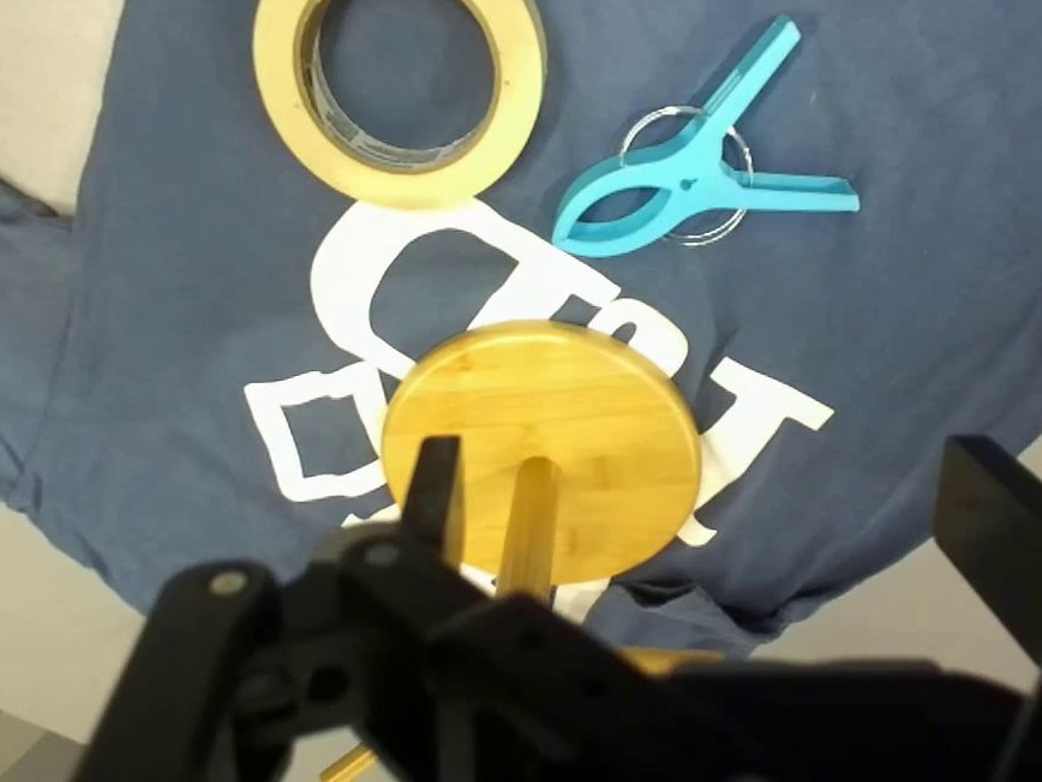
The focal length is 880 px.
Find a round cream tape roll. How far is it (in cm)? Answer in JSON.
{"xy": [393, 177], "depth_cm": 36.6}
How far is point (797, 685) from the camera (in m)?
0.094
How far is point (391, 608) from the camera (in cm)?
10.4
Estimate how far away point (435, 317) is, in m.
0.418
